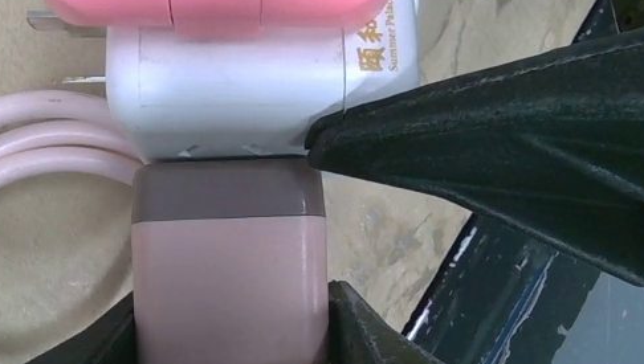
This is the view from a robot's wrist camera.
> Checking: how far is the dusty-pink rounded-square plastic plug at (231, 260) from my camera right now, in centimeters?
11.4 cm
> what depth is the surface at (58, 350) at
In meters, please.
0.092 m
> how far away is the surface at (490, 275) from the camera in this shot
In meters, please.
0.292 m
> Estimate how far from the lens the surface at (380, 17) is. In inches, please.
4.1 in
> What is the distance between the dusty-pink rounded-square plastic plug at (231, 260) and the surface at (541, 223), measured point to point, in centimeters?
6.3 cm
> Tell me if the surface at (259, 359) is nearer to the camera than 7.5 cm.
No
